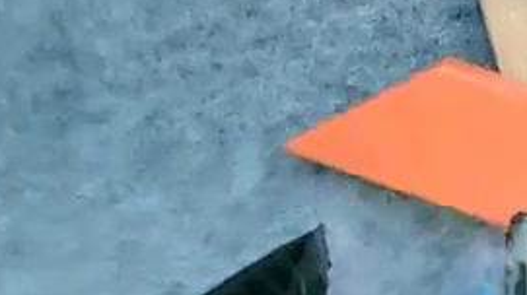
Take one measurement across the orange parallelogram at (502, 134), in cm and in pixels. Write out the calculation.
Physical size ≈ 2.6 cm
Endpoints: (476, 215), (520, 83)
Size in pixels = √((520 − 476)² + (215 − 83)²) = 139 px
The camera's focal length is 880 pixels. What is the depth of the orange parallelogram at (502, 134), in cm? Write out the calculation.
Distance = focal length × physical size ÷ size in pixels = 880 × 2.6 ÷ 139 = 16.5 cm
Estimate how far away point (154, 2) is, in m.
0.163
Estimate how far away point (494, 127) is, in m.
0.151
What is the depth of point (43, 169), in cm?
17.1
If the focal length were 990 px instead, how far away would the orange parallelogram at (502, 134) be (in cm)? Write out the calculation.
Distance = focal length × physical size ÷ size in pixels = 990 × 2.6 ÷ 139 = 18.5 cm
